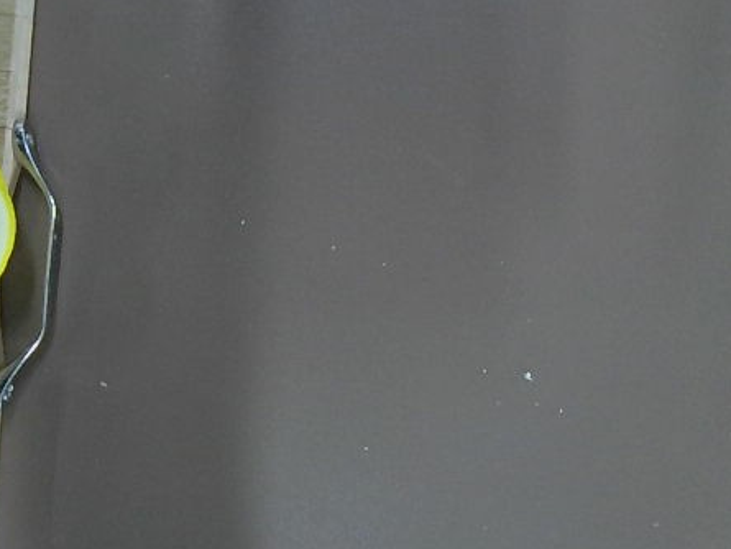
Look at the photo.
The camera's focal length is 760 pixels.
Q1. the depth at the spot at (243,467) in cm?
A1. 32.1 centimeters

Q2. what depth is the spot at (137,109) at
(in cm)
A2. 31.1 centimeters

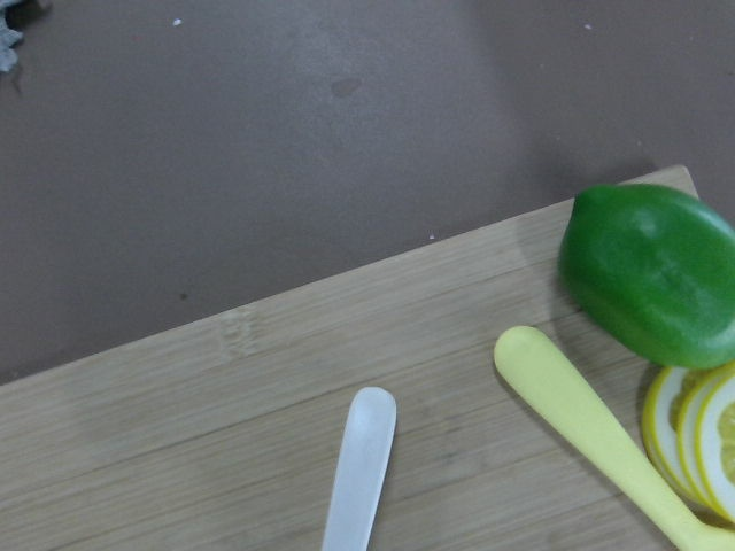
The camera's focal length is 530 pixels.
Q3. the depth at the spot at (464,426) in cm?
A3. 19.6 centimeters

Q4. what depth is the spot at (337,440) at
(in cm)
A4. 19.7 centimeters

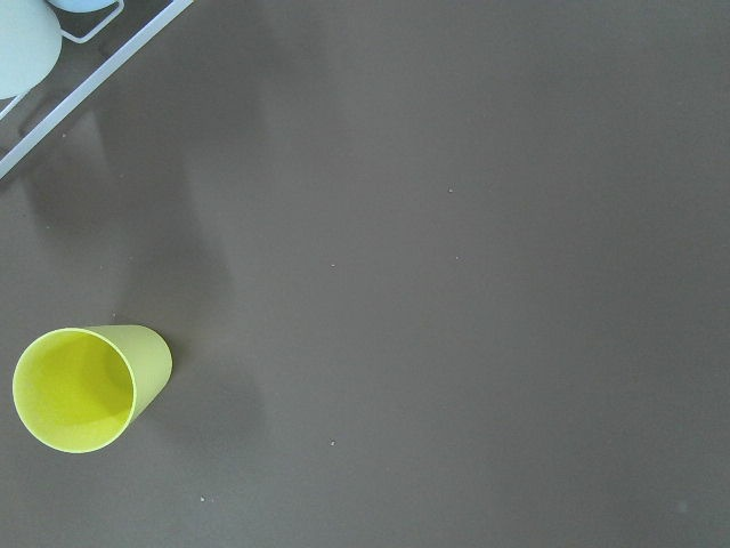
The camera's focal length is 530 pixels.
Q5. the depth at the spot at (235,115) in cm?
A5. 37.9 centimeters

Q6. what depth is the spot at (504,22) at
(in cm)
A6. 37.1 centimeters

